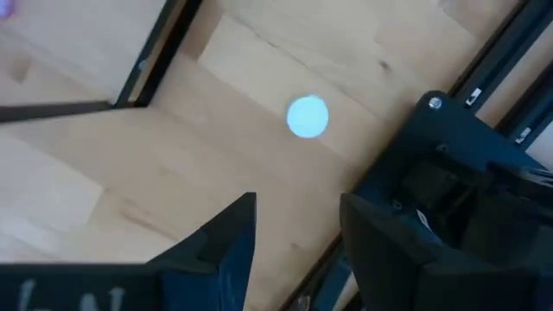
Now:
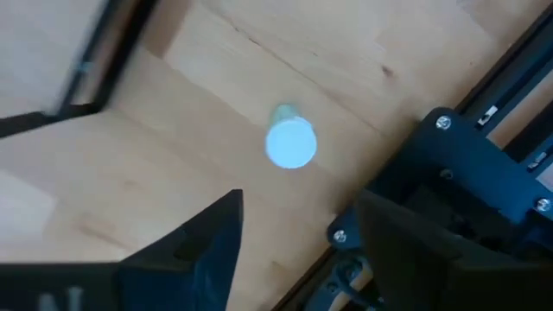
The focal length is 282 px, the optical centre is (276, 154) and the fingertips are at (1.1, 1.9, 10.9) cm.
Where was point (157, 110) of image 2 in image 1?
[193, 105]
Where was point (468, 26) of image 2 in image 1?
[450, 25]
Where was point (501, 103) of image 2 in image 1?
[484, 85]
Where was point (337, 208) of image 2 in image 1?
[348, 190]
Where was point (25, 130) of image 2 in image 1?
[85, 113]
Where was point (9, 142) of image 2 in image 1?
[68, 125]
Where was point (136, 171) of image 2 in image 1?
[174, 160]
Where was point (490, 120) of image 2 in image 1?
[476, 100]
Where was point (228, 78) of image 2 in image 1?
[251, 76]
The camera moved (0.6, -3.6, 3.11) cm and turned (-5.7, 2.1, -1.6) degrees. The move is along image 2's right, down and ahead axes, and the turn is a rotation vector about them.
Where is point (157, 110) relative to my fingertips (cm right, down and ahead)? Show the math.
Same point in image 1: (193, 105)
Lens distortion: small
Without the rotation = (193, 105) rotated by (5.7, -2.1, 1.6) degrees = (181, 72)
Disparity in y = 72 - 110 = -38 px
Pixels from centre = 72 - 154 = -82 px
Depth = (focal length * move down - pixels from centre * move ahead) / disparity = (282 * (-3.6) - (-82) * 3.11) / (-38) = (-1015.2 - (-255.02)) / (-38) = -760.18 / (-38) = 20.0 cm
Right of the camera = (x - centre x) * depth / focal length = (157 - 276) * 20.0 / 282 = -8.4 cm
Down from the camera = (y - centre y) * depth / focal length = (110 - 154) * 20.0 / 282 = -3.1 cm
Offset = (right, down, depth) - fingertips = (-8.4, -3.1, 20.0) - (1.1, 1.9, 10.9) = (-9.5, -5.0, 9.1) cm
Would the fingertips close on that exact spot? no
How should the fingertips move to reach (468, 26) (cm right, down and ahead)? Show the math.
Same point in image 1: (450, 25)
Lens distortion: small
Without the rotation = (450, 25) rotated by (5.7, -2.1, 1.6) degrees = (448, -2)
Disparity in y = -2 - 26 = -28 px
Pixels from centre = -2 - 154 = -156 px
Depth = (focal length * move down - pixels from centre * move ahead) / disparity = (282 * (-3.6) - (-156) * 3.11) / (-28) = (-1015.2 - (-485.16)) / (-28) = -530.04 / (-28) = 18.9 cm
Right of the camera ≈ 13.1 cm
Down from the camera ≈ -8.7 cm
Offset = (right, down, depth) - fingertips = (13.1, -8.7, 18.9) - (1.1, 1.9, 10.9) = (12.0, -10.6, 8.0) cm
Would the fingertips close on that exact spot? no
